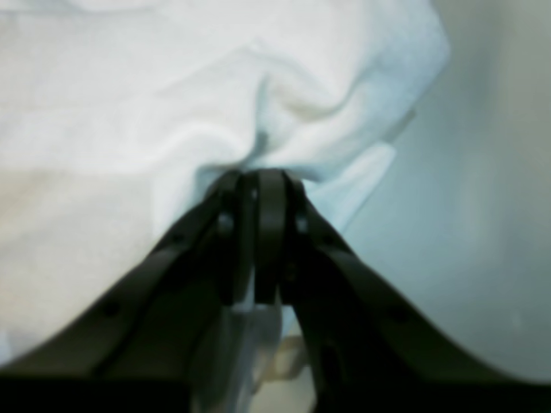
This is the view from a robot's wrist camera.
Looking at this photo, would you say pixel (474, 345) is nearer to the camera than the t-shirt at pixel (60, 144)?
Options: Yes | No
No
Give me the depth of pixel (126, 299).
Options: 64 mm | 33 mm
64 mm
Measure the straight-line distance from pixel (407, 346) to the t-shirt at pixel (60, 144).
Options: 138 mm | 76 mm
138 mm
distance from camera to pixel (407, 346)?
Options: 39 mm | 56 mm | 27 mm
56 mm
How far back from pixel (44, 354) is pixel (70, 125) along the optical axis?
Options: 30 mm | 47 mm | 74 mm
74 mm
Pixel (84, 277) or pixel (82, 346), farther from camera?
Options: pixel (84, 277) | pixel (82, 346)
pixel (84, 277)
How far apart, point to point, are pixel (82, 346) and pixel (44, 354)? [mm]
6 mm
